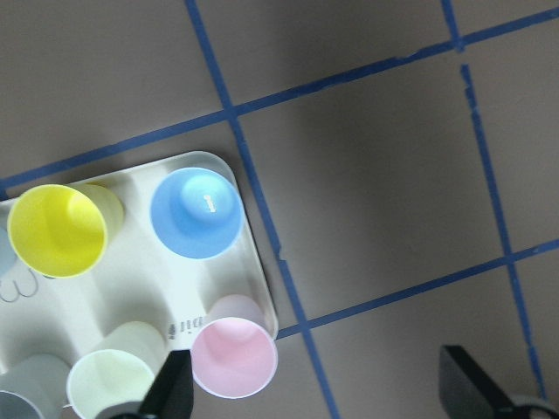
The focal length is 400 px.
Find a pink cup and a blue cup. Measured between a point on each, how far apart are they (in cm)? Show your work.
Pink cup: pixel (233, 351), depth: about 38.7 cm
Blue cup: pixel (196, 205), depth: about 38.4 cm
Offset across the image: about 14.4 cm
Depth offset = 38.7 - 38.4 = 0.3 cm
Distance = sqrt(offset across the image^2 + depth offset^2) = sqrt(14.4^2 + 0.3^2) = 14.4 cm
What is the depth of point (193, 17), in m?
0.376
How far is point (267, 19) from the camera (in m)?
0.380
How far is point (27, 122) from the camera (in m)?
0.383
